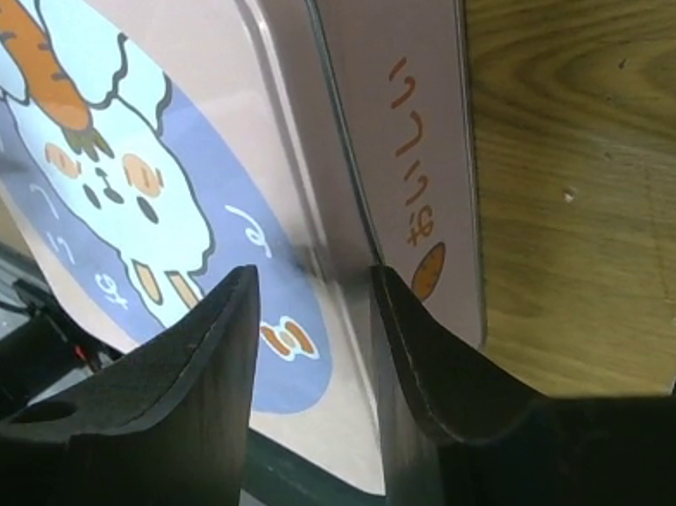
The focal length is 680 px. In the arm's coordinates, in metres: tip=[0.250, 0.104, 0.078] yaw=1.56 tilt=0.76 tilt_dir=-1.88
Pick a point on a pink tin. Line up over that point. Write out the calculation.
Pink tin: pixel (187, 23)
Spot straight below the gripper: (375, 231)
Gap right in the picture ≈ -0.025 m
Gap up in the picture ≈ 0.055 m
Picture right, in the arm's axes = (cos(yaw), sin(yaw)) = (cos(1.56), sin(1.56)) = (0.011, 1.000)
Picture up, in the arm's axes = (-sin(yaw), cos(yaw)) = (-1.000, 0.011)
Move = gap right × picture right + gap up × picture up = -0.025 × (0.011, 1.000) + 0.055 × (-1.000, 0.011) = (-0.055, -0.024) m
Target = tip + move = (0.250, 0.104) + (-0.055, -0.024) = (0.195, 0.080) m
Distance to move = √((-0.055)² + (-0.024)²) = 0.060 m
Lined up to begin with (within 0.02 m)? 0.060 ≥ 0.02, so no
